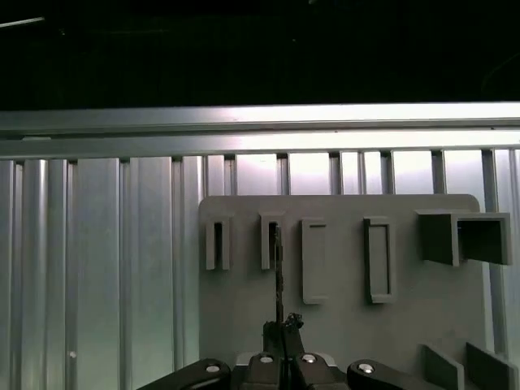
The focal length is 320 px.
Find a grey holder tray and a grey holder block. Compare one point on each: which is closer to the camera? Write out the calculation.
Grey holder tray: at (383, 282), depth ≈ 22.2 cm
Grey holder block: at (453, 237), depth ≈ 19.7 cm
Compare the depths: 19.7 < 22.2
Answer: grey holder block
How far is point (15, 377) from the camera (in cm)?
23.1
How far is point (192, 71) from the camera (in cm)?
100.4
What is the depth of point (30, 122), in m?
0.239
